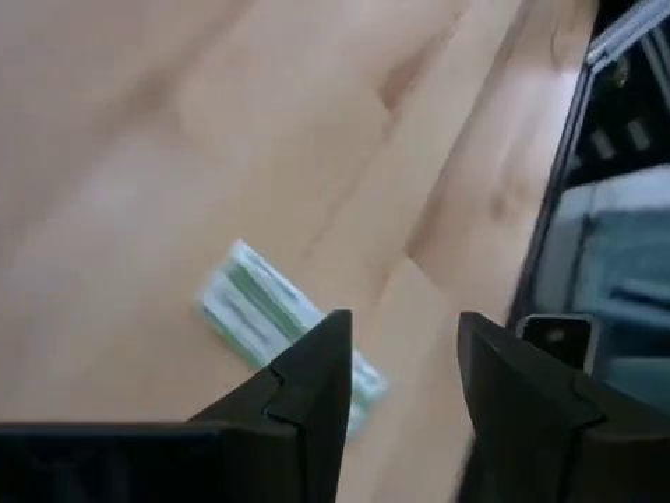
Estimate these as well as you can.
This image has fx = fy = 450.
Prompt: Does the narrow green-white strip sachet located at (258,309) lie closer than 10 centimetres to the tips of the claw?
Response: yes

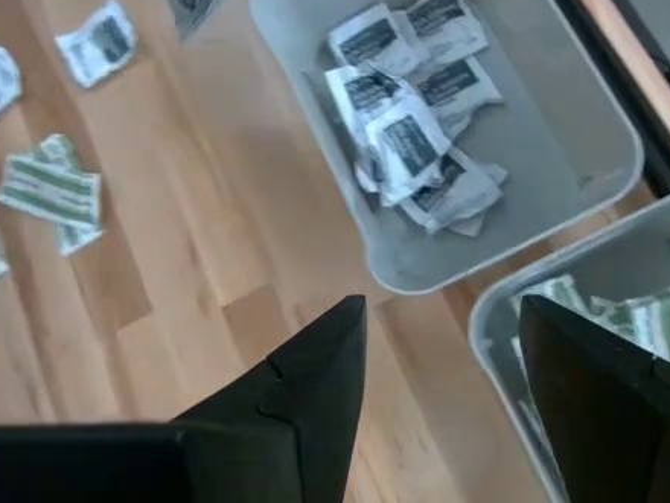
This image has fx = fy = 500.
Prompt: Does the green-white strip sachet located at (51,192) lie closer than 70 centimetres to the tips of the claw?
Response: yes

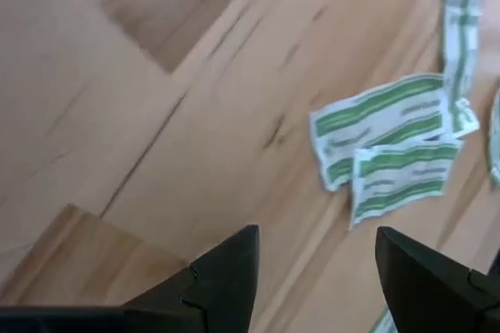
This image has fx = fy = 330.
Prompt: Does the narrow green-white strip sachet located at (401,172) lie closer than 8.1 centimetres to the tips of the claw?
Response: yes

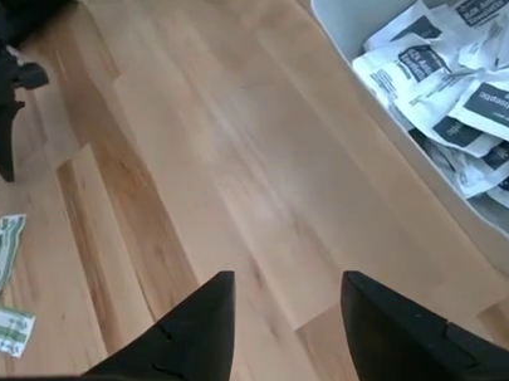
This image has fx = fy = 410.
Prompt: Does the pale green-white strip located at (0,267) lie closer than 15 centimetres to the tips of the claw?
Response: no

